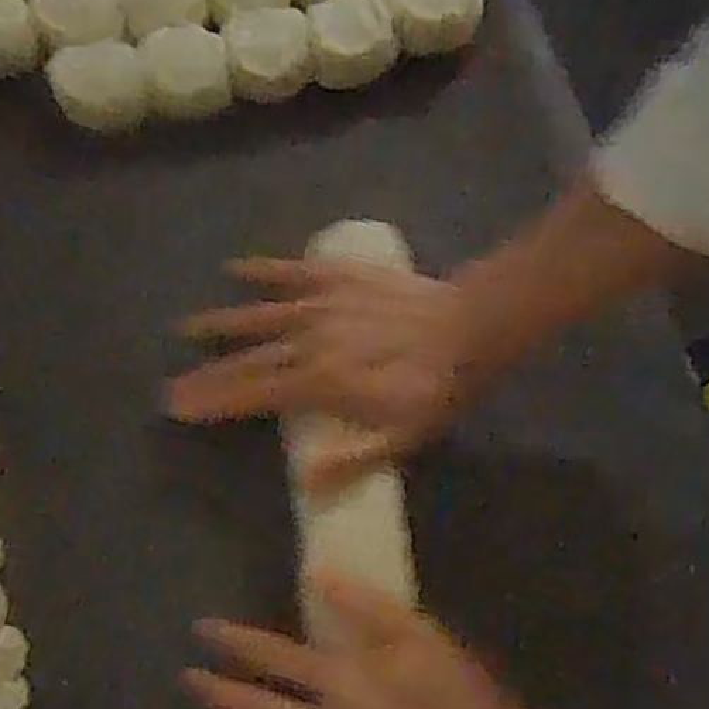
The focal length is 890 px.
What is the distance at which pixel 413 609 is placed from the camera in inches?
18.53

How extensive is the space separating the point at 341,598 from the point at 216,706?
89 mm

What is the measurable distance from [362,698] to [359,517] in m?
0.093

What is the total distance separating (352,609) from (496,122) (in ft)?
1.204

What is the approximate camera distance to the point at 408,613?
470 millimetres

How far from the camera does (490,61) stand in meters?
0.649

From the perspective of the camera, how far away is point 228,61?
0.570 m

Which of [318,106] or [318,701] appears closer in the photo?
[318,701]

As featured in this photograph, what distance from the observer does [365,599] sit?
474 mm

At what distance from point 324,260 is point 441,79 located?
0.202 metres

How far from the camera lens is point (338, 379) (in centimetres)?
49.9

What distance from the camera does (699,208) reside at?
42.6 cm

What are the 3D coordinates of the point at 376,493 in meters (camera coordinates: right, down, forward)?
(0.010, 0.076, 0.484)

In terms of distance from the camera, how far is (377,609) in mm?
471

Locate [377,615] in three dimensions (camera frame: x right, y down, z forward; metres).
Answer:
(0.011, 0.138, 0.470)

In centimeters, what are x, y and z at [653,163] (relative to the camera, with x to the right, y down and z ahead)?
(13.1, -8.5, 42.9)

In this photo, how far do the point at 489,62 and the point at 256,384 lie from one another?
0.298 meters

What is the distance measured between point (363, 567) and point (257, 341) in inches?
5.67

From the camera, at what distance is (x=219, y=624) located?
0.492 m
